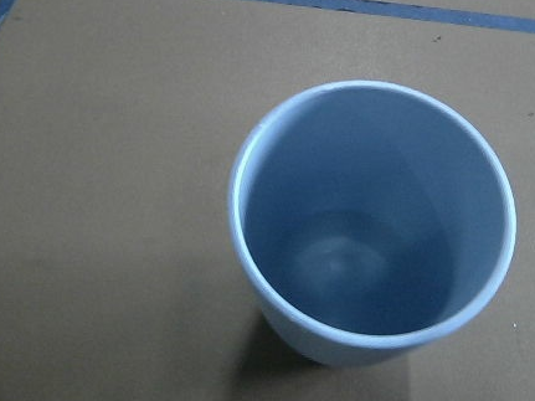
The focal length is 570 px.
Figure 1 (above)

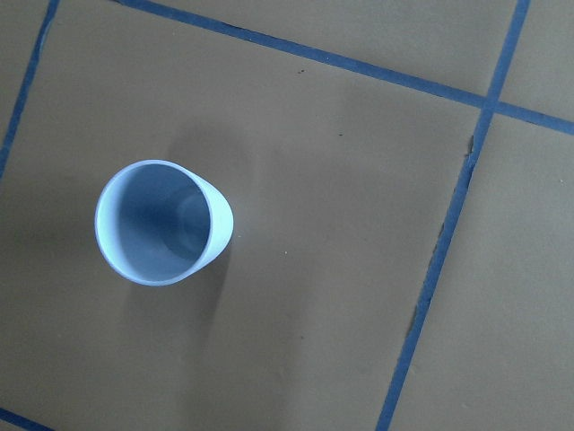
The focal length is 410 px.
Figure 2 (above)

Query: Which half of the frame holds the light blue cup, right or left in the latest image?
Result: Left.
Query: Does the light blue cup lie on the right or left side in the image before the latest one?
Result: Right.
